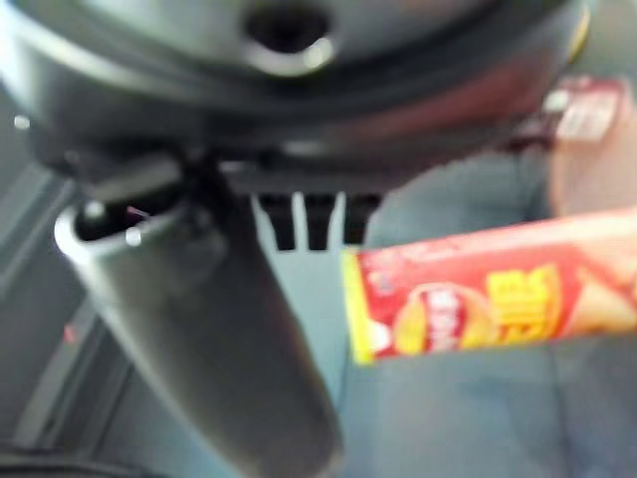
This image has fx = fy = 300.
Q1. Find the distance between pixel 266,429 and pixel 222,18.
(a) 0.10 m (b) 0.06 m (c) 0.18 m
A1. a

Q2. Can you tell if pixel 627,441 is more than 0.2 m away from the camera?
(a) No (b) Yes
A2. b

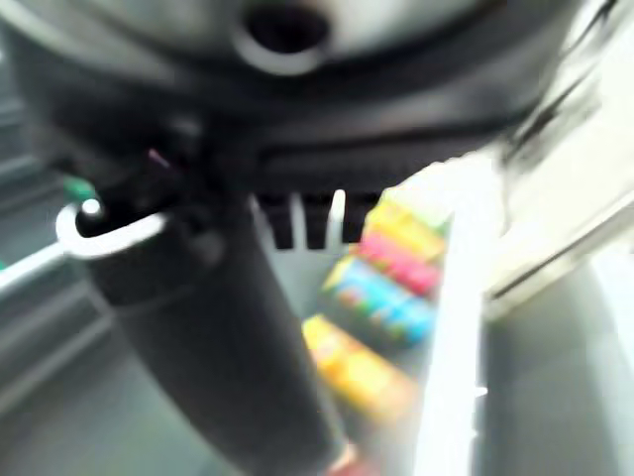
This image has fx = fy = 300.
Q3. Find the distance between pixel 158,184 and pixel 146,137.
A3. 0.01 m.

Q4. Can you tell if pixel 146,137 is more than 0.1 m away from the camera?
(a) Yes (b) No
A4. b

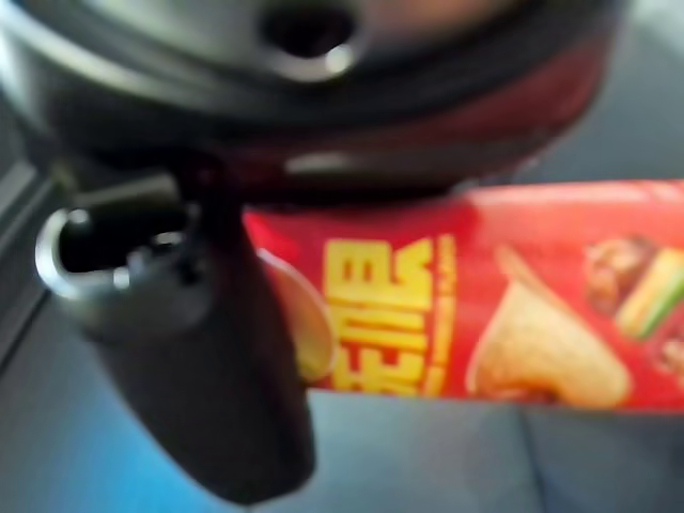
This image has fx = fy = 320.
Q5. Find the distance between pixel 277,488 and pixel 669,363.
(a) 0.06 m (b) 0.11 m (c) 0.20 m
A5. b

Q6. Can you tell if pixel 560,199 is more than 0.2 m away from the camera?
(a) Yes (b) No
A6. b

